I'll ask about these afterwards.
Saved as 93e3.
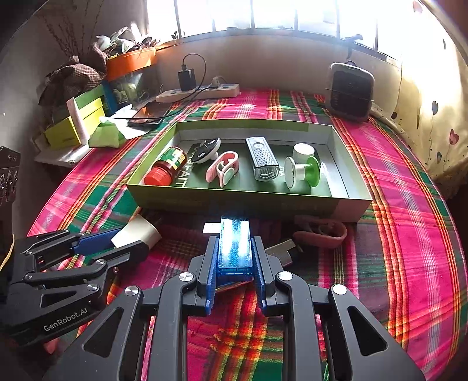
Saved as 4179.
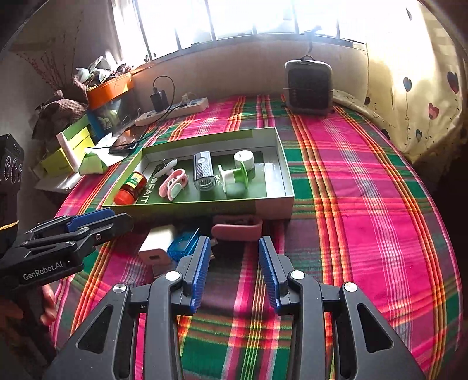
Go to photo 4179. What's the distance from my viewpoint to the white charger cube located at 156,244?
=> Roughly 15.3 cm from the viewpoint.
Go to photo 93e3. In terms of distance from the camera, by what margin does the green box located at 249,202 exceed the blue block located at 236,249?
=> The green box located at 249,202 is 3.7 cm farther back.
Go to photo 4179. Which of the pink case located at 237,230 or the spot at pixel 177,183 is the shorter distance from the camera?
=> The pink case located at 237,230 is the nearer one.
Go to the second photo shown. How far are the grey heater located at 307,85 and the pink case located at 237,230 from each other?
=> Roughly 35.6 cm.
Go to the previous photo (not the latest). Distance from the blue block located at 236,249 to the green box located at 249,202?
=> About 4.8 cm.
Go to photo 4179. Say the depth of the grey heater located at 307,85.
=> Maybe 31.8 cm.
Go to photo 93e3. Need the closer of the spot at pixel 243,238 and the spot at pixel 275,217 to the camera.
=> Closer: the spot at pixel 243,238
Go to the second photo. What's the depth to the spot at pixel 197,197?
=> It's 22.7 cm away.
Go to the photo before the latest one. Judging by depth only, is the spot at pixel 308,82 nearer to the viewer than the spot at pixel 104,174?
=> Nope
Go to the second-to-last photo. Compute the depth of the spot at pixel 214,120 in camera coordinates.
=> Roughly 24.5 cm from the viewpoint.
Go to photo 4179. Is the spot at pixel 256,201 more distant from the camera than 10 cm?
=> Yep
